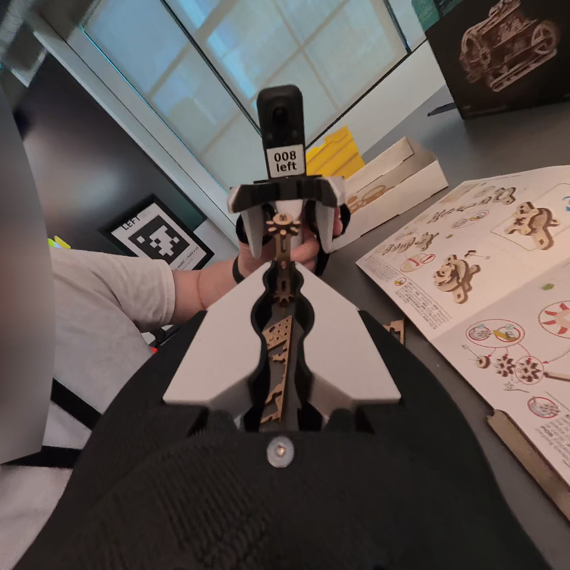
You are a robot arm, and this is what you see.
Q: Let me know whether the surface at (183, 186) is farther from the camera than 100 centimeters.
A) No
B) Yes
A: B) Yes
Q: Could you work out the distance between the surface at (227, 141) and the surface at (308, 364)?
A) 307 centimeters
B) 193 centimeters
C) 487 centimeters
A: A) 307 centimeters
Q: The surface at (308, 364) — depth?
A) 3 centimeters
B) 7 centimeters
C) 4 centimeters
A: B) 7 centimeters
